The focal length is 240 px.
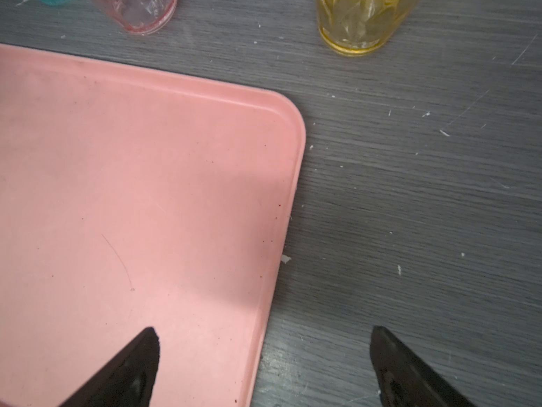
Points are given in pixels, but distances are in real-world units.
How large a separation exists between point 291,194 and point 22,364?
24.1cm

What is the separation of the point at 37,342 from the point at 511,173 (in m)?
0.36

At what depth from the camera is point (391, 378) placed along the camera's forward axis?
79 millimetres

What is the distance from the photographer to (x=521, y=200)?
0.16 metres

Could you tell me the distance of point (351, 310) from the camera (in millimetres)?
161

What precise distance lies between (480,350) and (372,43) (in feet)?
0.67

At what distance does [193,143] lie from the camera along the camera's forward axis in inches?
7.32

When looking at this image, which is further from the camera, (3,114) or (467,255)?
(3,114)

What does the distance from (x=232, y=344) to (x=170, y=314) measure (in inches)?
1.99

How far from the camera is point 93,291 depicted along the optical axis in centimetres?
17.9

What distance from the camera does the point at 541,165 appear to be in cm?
16.0

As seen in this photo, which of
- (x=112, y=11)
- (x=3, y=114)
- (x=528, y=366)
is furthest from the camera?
(x=3, y=114)

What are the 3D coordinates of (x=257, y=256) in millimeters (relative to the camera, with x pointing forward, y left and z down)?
(170, 10, 36)

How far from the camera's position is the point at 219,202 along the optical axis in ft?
0.58

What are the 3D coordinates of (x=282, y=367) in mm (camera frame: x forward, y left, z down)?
(161, -8, 105)

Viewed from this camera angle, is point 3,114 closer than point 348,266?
No

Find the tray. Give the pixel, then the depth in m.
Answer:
[126, 174], 0.189 m

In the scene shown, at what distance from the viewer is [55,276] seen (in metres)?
0.18
